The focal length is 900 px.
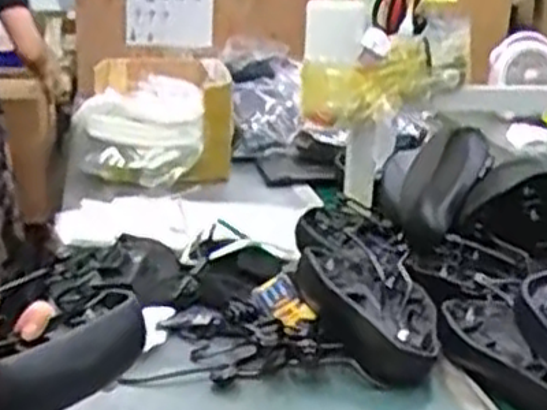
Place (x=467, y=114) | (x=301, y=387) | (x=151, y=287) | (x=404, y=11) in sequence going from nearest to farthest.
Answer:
(x=301, y=387), (x=151, y=287), (x=404, y=11), (x=467, y=114)

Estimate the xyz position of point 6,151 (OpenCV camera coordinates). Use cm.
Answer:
(-77.4, -15.6, 265.3)

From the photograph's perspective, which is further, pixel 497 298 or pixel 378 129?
pixel 378 129

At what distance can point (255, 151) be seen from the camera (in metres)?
2.247

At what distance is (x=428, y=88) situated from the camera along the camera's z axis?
4.999 feet

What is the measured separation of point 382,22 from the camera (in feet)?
4.708

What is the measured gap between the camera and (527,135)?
9.047ft

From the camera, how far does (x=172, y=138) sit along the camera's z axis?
2.074 metres

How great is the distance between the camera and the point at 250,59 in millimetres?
2760

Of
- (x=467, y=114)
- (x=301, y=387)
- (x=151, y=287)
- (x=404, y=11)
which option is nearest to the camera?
(x=301, y=387)

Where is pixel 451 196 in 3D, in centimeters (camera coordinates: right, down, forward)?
(30.2, -1.5, 150.9)

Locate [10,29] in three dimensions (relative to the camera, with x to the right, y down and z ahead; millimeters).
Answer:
(-731, -489, 2548)

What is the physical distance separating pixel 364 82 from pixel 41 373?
0.890 meters

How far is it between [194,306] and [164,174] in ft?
2.646

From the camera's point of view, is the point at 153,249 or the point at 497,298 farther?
the point at 153,249

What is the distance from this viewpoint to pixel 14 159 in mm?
2628

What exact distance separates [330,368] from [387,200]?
688 mm

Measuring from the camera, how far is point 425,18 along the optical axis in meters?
1.531

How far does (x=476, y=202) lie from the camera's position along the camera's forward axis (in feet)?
4.766

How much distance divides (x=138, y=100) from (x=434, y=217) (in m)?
1.098

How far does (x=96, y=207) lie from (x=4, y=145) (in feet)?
2.771

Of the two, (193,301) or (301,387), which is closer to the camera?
(301,387)
